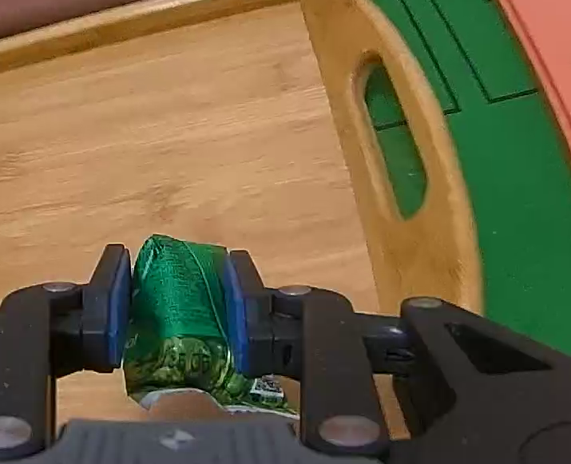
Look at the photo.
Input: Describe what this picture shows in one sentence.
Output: A black gripper with blue pads holds a crumpled green packet over a wooden tray with a handle cutout.
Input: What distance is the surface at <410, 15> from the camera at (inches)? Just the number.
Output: 12.2
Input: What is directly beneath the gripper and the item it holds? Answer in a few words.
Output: A light wooden tray
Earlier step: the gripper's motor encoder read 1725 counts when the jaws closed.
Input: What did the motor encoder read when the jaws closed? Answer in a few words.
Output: 1725 counts
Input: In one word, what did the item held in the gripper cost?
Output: Unknown
